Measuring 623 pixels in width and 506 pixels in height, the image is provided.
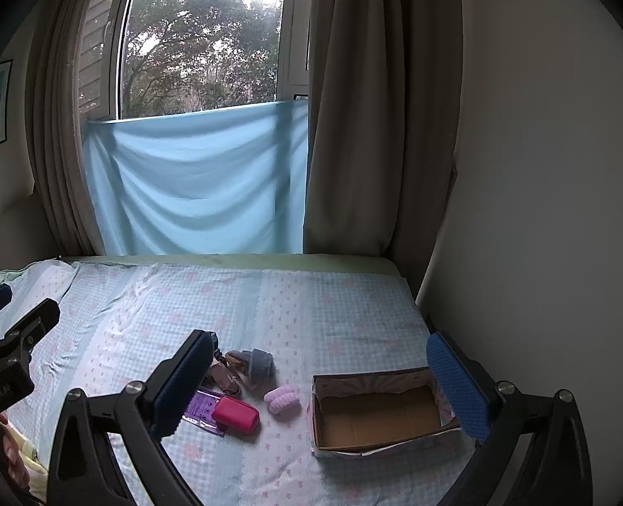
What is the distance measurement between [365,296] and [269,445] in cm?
63.7

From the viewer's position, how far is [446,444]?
44.9 cm

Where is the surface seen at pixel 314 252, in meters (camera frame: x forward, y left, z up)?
(1.221, -0.014, 0.004)

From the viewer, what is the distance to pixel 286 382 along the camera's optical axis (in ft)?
2.105

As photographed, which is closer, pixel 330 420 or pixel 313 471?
pixel 313 471

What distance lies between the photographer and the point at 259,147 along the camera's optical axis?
1.141 metres

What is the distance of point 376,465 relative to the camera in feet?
1.415

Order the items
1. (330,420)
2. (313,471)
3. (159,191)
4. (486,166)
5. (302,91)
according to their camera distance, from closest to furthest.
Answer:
1. (313,471)
2. (330,420)
3. (486,166)
4. (302,91)
5. (159,191)

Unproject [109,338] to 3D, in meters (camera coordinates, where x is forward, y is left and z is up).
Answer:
(0.669, 0.748, -0.306)

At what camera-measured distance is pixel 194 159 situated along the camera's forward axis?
44.48 inches

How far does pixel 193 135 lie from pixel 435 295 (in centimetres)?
140.9

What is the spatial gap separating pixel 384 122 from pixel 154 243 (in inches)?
55.20

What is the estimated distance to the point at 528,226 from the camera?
0.531 metres

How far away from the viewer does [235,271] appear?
1.044 metres

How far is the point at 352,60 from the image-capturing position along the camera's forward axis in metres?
0.714

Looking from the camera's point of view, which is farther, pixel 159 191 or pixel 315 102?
pixel 159 191

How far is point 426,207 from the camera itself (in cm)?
101.6

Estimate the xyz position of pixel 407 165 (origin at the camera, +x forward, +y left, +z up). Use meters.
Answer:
(0.948, -0.391, 0.365)

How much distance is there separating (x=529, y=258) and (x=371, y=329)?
22.22 inches

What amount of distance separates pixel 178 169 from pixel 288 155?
58.3 cm

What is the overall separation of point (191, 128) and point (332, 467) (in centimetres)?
143.0

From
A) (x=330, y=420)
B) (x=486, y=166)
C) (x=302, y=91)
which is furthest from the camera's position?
(x=302, y=91)

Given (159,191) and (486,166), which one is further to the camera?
(159,191)
